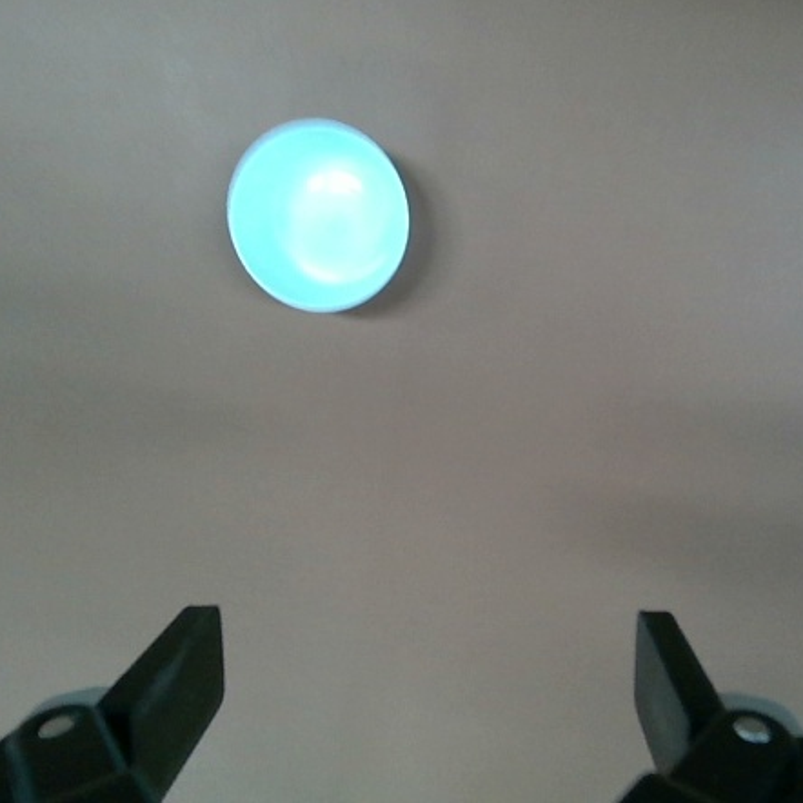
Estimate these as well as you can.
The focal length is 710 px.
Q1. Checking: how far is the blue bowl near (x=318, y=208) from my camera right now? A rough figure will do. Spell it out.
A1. forty-nine centimetres

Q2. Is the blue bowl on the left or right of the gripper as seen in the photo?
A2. left

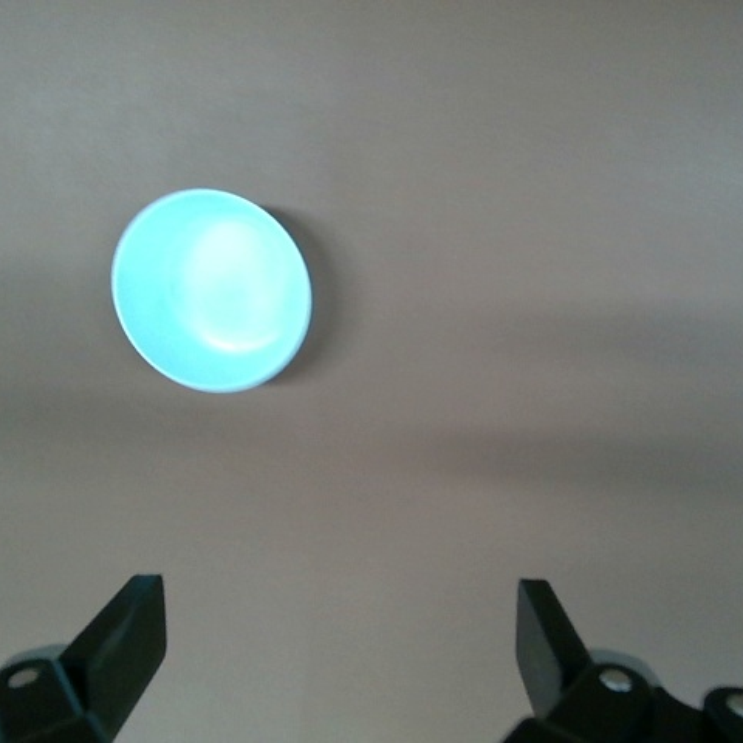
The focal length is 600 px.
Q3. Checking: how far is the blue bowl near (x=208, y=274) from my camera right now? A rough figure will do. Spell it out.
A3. thirty-nine centimetres

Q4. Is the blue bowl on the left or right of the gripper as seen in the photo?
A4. left

